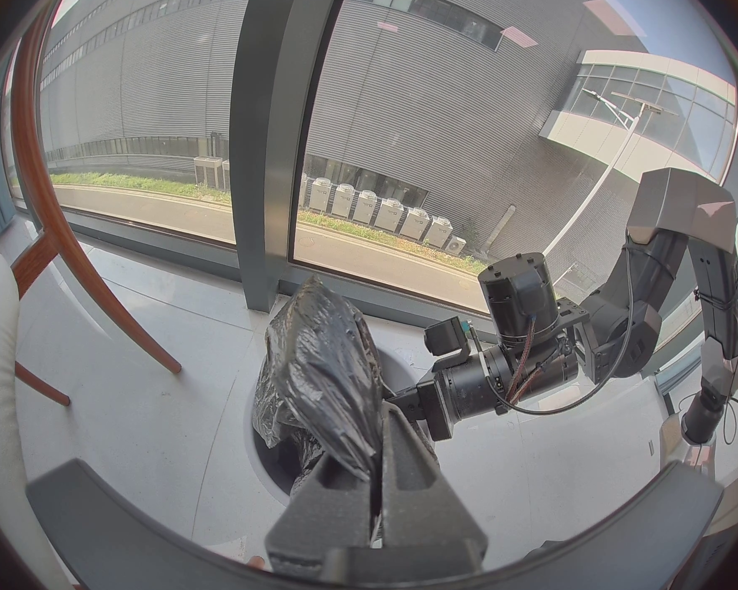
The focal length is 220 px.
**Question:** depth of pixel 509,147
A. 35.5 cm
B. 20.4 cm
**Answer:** A

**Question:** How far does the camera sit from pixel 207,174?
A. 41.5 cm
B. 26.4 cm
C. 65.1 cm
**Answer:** A

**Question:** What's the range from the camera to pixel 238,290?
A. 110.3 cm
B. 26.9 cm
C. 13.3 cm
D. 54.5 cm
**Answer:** D

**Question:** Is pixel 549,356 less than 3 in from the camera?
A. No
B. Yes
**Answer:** A

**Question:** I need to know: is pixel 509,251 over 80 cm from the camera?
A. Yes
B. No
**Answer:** B

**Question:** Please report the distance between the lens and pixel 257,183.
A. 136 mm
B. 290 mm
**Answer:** B

